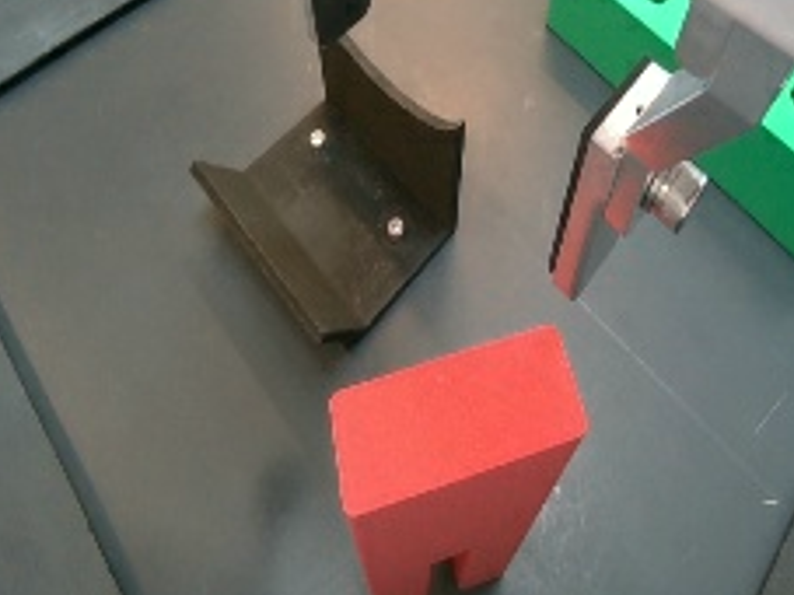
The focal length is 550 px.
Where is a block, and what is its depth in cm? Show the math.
Location: (456, 460)
Edge pixels: (344, 511), (586, 430)
Span in pixels = √((586 - 344)² + (511 - 430)²) = 255 px
True span ≈ 6.2 cm
Distance = focal length · true span / span in pixels = 550 · 6.2 / 255 = 13.4 cm
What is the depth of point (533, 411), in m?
0.140
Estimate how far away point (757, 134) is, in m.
0.325
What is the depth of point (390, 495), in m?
0.131
